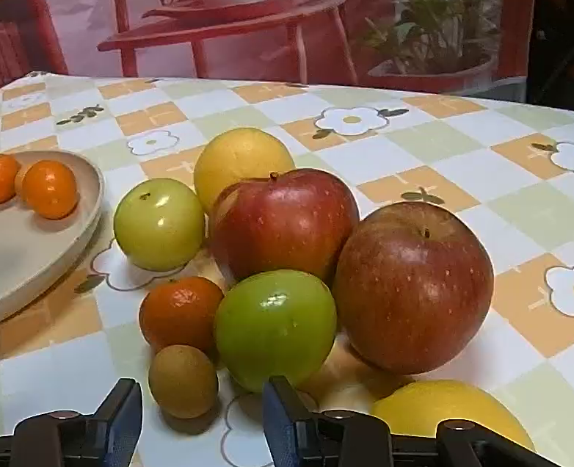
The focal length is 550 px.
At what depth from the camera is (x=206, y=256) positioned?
28.8cm

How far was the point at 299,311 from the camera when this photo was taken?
0.637 ft

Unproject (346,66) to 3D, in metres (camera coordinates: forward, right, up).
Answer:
(1.046, 0.124, 0.328)

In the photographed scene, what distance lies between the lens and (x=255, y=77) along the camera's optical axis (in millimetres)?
985

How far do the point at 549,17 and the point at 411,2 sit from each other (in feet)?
1.375

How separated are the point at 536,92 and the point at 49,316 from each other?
4.414 feet

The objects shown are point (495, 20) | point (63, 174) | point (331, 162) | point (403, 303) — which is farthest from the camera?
point (495, 20)

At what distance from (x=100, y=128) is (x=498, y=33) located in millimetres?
1009

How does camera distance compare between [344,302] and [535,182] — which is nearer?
[344,302]

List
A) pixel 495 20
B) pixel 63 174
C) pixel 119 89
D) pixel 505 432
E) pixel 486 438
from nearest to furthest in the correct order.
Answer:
pixel 486 438 < pixel 505 432 < pixel 63 174 < pixel 119 89 < pixel 495 20

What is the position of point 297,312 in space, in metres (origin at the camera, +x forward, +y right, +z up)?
(0.194, 0.004, -0.028)

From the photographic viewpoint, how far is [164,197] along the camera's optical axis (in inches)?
10.52

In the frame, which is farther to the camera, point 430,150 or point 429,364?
point 430,150

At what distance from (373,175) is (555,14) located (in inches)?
43.72

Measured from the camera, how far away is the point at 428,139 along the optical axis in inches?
14.97

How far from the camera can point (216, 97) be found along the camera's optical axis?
0.484 m

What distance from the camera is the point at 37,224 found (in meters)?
0.324

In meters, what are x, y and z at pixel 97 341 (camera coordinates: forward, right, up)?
(0.244, -0.088, -0.051)

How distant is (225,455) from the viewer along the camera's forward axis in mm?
189

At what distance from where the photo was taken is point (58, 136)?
0.451m

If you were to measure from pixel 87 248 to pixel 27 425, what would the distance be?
234mm

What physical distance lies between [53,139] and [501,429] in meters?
0.436

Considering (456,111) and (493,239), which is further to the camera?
(456,111)
